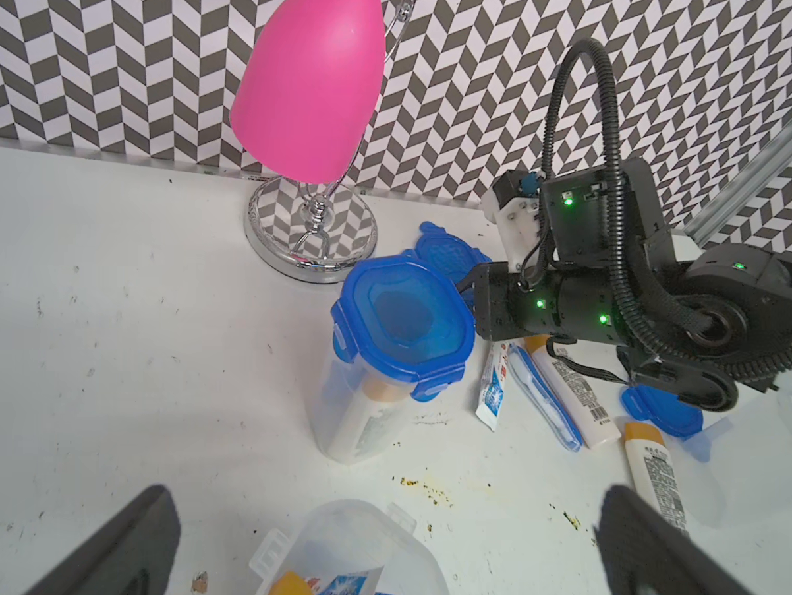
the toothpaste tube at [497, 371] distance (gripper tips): 38 cm
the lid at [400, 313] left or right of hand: right
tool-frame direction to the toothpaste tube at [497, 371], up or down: down
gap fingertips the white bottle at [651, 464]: 42 cm
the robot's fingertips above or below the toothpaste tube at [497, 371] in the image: below
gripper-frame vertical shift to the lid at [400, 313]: down by 7 cm
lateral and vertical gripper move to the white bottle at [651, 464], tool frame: right by 26 cm / down by 26 cm
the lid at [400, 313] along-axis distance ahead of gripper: 16 cm
